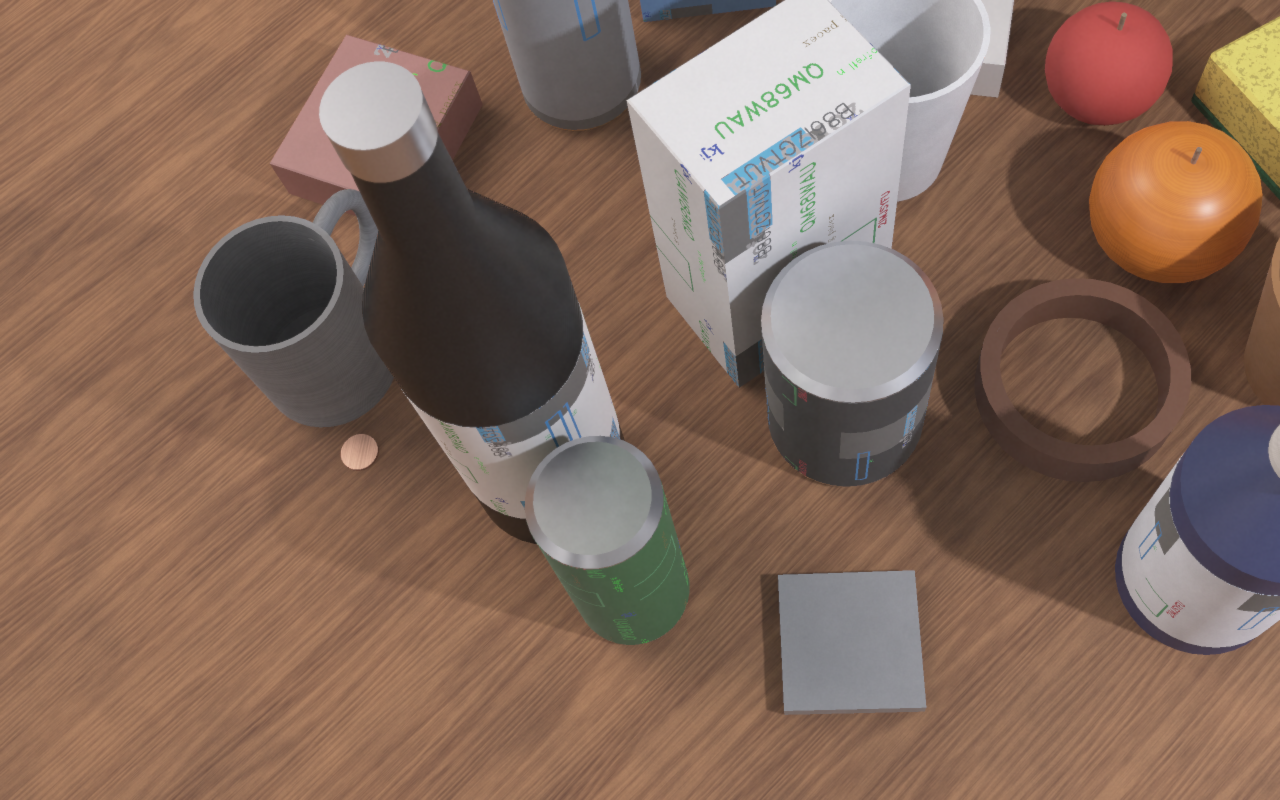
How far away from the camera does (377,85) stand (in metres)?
0.385

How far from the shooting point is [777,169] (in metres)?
0.512

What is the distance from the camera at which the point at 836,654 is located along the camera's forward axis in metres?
0.597

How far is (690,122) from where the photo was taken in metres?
0.524

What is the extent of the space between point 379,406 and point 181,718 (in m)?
0.175

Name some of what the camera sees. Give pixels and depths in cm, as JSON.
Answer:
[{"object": "tile", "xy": [851, 643], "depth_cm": 59.9}, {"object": "can", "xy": [609, 537], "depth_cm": 50.0}]

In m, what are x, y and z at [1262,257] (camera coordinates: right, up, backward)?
(0.304, 0.070, -0.659)

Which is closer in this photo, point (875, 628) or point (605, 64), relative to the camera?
point (875, 628)

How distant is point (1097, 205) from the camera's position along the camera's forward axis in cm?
63.3

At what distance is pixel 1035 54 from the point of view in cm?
72.0

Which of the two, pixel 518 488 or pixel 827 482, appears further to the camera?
pixel 827 482

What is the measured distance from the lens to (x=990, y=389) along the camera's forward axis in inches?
24.52

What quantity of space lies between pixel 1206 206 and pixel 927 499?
0.180m

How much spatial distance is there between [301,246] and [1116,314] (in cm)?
39.0

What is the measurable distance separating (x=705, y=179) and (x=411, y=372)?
0.135 meters

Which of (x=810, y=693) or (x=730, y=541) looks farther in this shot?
(x=730, y=541)

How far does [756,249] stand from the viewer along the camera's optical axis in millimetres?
554

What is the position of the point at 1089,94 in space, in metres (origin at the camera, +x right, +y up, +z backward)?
(0.220, 0.150, -0.662)
